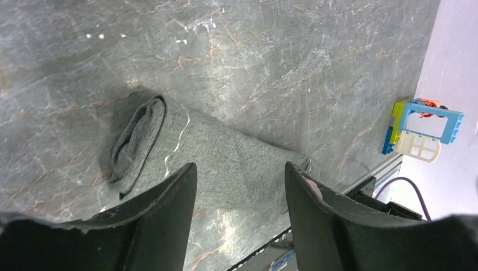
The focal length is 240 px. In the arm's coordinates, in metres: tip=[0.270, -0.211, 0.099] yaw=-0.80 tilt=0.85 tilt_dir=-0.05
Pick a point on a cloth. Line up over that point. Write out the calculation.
Cloth: pixel (171, 136)
Going straight down, the gripper lands at: (185, 137)
Error right in the image ≈ -0.013 m
Error up in the image ≈ 0.004 m
Image right, in the arm's axes = (cos(yaw), sin(yaw)) = (cos(-0.80), sin(-0.80)) = (0.697, -0.717)
Image up, in the arm's axes = (-sin(yaw), cos(yaw)) = (0.717, 0.697)
Move = error right × image right + error up × image up = -0.013 × (0.697, -0.717) + 0.004 × (0.717, 0.697) = (-0.006, 0.012) m
Target = tip + move = (0.270, -0.211) + (-0.006, 0.012) = (0.264, -0.199) m
Distance to move = √((-0.006)² + 0.012²) = 0.013 m
Lined up to begin with (within 0.02 m)? 0.013 < 0.02, so yes
